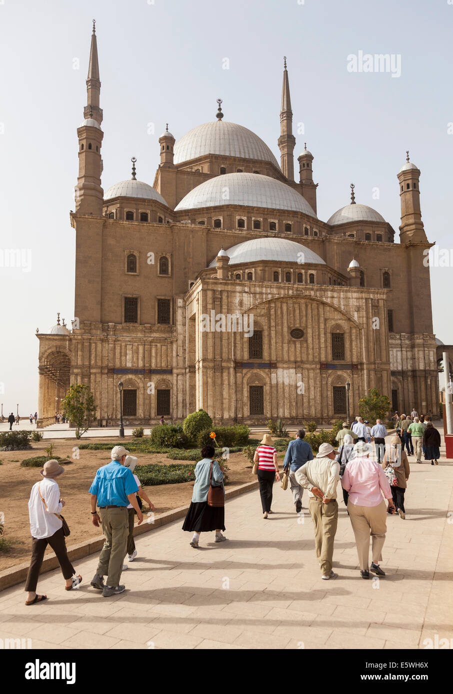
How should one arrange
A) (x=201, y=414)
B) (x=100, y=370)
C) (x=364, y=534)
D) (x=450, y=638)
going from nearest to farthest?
1. (x=450, y=638)
2. (x=364, y=534)
3. (x=201, y=414)
4. (x=100, y=370)

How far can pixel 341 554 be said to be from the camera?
662cm

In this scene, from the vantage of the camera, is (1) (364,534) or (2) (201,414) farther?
(2) (201,414)

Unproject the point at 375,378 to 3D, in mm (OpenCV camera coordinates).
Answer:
(10620, 2259, 34906)

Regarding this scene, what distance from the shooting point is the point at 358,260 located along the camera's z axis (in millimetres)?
44562

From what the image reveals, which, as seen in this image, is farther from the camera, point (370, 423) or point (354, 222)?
point (354, 222)

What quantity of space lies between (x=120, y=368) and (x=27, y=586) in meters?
31.5

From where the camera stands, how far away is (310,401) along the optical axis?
33531mm

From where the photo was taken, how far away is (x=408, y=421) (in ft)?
54.1

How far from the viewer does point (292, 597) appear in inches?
202

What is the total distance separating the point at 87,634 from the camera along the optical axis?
14.2 ft

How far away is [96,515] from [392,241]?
49168 mm

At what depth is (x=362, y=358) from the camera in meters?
35.0

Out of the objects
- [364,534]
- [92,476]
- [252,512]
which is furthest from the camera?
[92,476]

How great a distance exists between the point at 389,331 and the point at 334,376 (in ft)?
37.5

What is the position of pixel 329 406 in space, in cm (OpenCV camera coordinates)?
(708, 412, 3381)

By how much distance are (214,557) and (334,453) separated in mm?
2142

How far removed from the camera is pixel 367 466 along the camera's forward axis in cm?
589

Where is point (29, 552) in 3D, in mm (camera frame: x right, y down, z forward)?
(-2778, 2912, 6926)

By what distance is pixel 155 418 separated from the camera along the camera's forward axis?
3628 cm

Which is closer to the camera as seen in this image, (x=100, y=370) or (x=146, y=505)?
(x=146, y=505)

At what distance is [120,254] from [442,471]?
99.7 feet

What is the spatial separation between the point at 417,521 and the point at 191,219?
37180mm
